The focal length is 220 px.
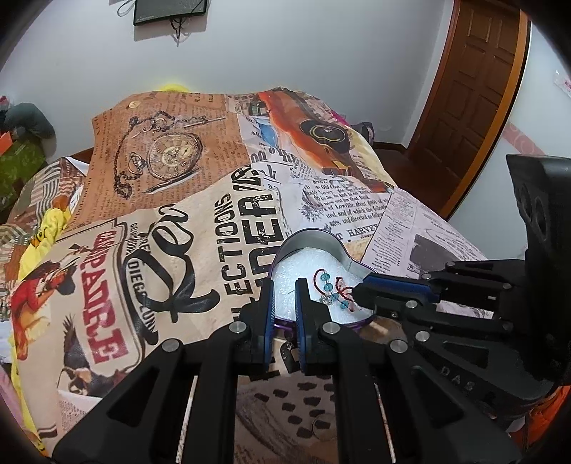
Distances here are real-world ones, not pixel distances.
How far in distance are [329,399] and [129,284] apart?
0.645 ft

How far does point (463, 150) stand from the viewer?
1.25m

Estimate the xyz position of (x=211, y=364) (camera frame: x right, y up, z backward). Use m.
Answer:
(-0.023, -0.041, -0.056)

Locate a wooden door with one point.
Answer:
(474,89)

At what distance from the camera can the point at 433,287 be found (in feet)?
0.37

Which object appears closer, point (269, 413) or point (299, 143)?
point (269, 413)

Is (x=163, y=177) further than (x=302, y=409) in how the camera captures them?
Yes

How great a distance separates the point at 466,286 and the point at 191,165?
17.68 inches

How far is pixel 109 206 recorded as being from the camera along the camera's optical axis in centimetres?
32.0

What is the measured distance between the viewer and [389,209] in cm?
28.2

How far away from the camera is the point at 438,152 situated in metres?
1.50

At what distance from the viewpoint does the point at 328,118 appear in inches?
23.72

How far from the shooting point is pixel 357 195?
0.28m

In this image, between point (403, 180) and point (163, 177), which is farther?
point (403, 180)

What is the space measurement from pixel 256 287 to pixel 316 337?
118 millimetres

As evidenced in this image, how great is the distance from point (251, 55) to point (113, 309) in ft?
4.39

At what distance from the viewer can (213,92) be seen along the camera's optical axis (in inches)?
41.54

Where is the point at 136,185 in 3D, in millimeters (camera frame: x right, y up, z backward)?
(-292, 87, -349)
